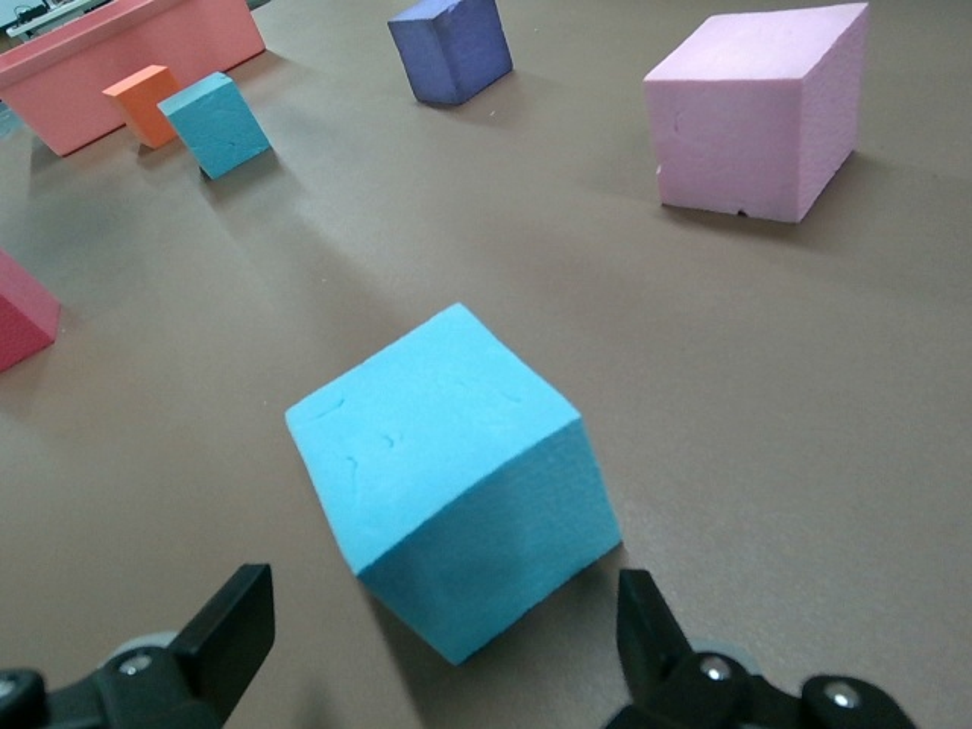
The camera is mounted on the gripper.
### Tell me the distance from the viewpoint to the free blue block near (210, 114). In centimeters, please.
The depth is 50.2 cm.

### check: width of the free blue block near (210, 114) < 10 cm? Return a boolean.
true

